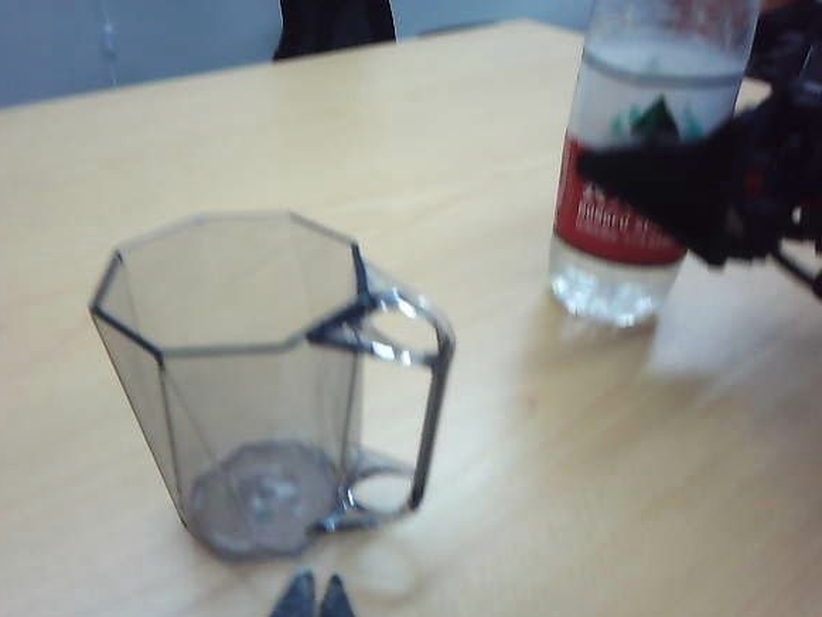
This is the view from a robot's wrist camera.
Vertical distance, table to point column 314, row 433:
6.3 cm.
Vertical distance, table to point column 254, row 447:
6.3 cm.
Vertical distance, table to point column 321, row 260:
9.5 cm.
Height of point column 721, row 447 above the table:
0.0 cm.
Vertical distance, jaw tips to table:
12.0 cm.
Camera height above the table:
20.8 cm.
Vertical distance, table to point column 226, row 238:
9.8 cm.
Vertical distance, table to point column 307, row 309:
7.2 cm.
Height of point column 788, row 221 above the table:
8.4 cm.
